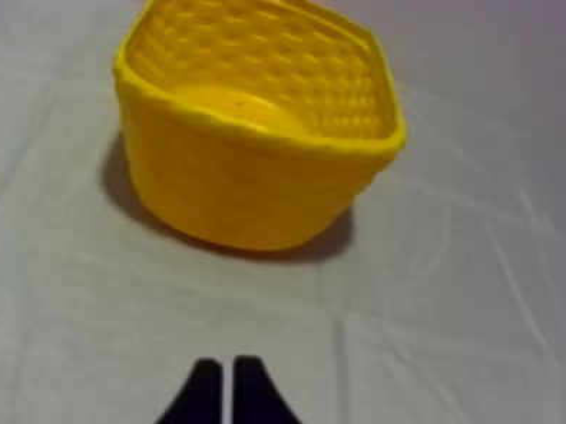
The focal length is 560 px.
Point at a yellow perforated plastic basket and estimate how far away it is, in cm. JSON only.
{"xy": [265, 132], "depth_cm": 27.9}
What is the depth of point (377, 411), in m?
0.32
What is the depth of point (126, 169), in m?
0.38
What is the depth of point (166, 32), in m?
0.40
